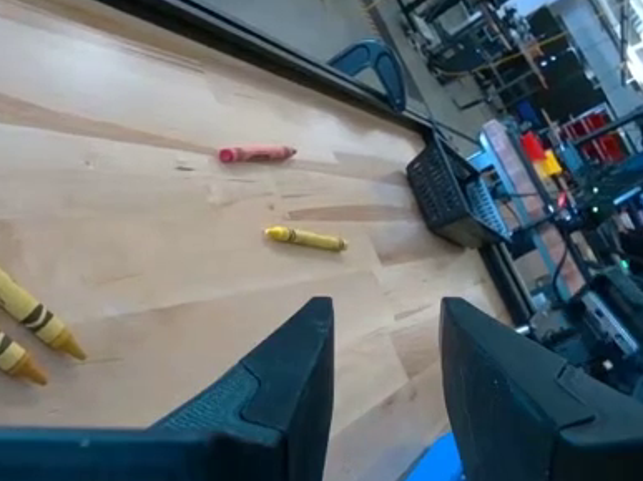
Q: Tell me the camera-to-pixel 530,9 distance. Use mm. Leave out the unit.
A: 4450
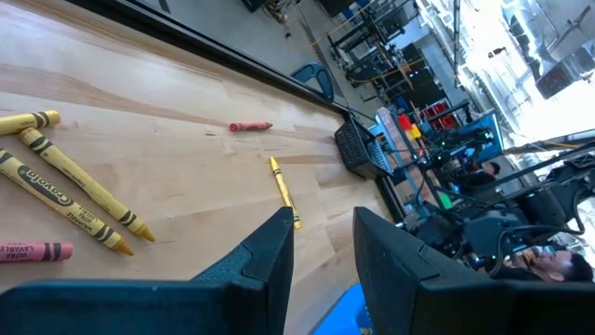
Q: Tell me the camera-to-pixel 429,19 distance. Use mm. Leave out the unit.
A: 4348
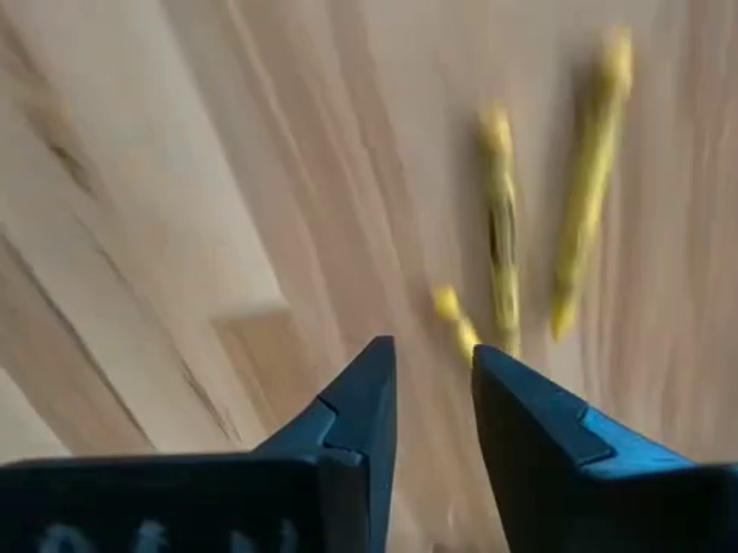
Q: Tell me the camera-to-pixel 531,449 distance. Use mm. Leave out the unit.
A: 72
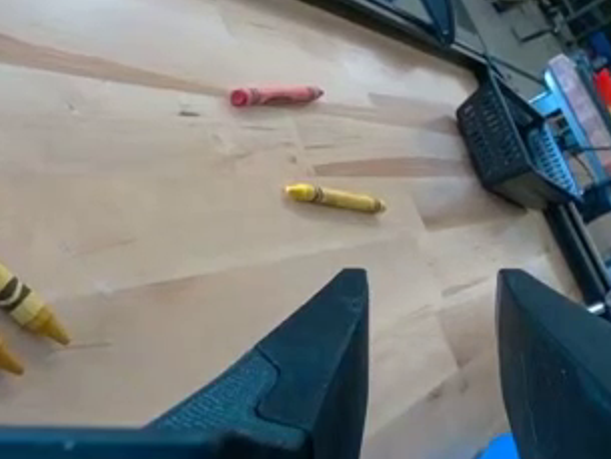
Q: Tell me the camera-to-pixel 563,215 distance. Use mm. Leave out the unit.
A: 735
